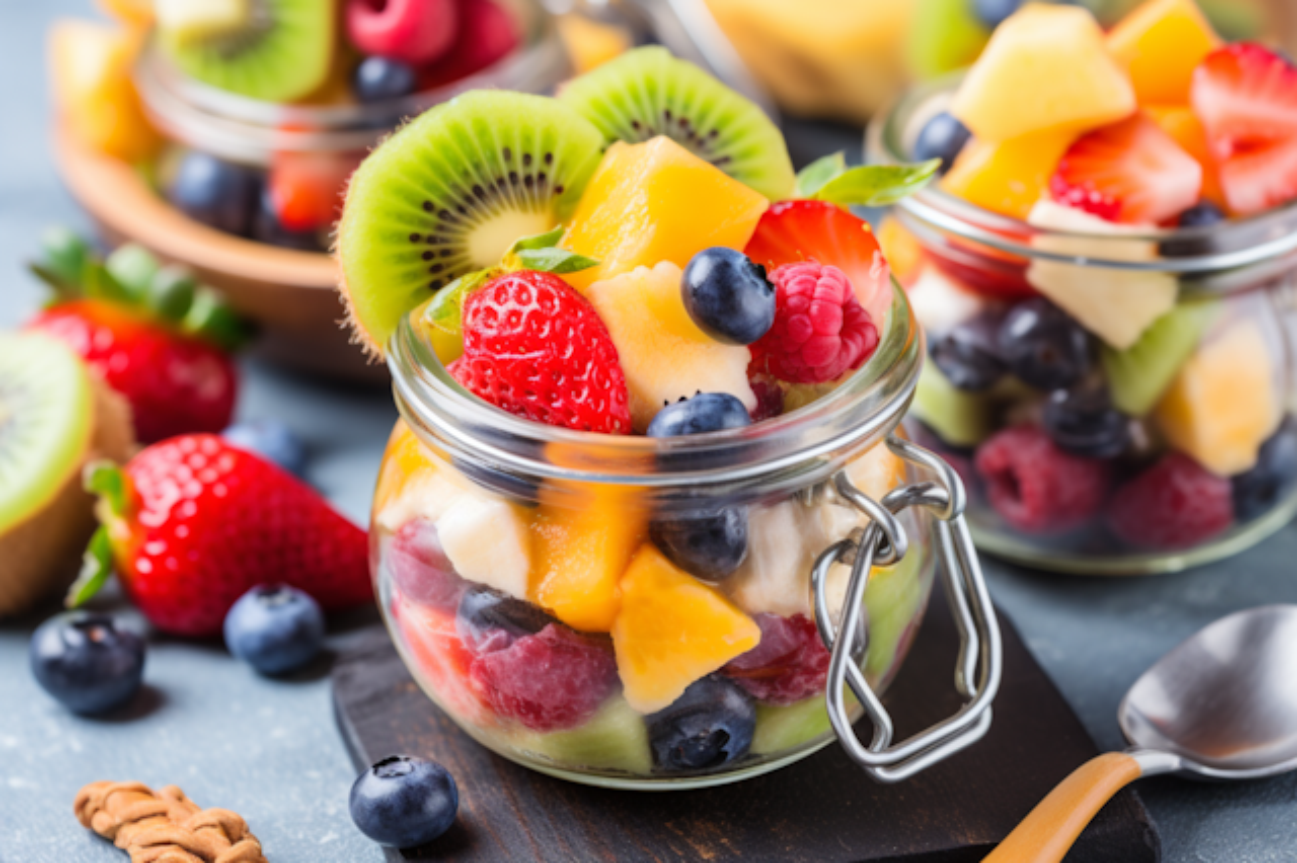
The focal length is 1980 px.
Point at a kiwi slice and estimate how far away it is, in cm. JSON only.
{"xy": [456, 199], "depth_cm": 32.5}
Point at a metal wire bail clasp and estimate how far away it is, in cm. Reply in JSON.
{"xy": [961, 602], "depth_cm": 32.8}
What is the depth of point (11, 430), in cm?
39.4
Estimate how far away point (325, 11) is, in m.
0.477
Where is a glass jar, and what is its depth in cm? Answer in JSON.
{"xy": [645, 631], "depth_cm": 29.7}
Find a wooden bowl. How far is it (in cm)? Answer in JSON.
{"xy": [227, 266], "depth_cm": 46.1}
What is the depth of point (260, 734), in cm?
36.0
